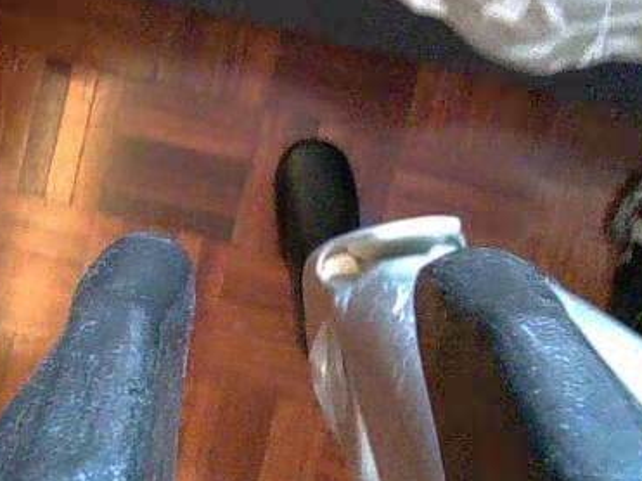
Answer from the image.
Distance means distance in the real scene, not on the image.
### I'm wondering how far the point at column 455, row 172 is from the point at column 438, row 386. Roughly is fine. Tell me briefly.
It comes to 0.60 metres.

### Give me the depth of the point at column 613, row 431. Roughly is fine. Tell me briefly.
0.06 metres, roughly.

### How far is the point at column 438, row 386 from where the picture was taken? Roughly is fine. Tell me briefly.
Around 0.10 metres.

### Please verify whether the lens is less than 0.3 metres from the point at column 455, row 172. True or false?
False

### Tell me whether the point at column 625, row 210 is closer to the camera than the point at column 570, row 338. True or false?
False

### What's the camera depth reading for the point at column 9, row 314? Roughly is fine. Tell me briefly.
The point at column 9, row 314 sits about 0.66 metres away.

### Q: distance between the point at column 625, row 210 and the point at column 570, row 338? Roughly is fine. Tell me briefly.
About 0.67 metres apart.

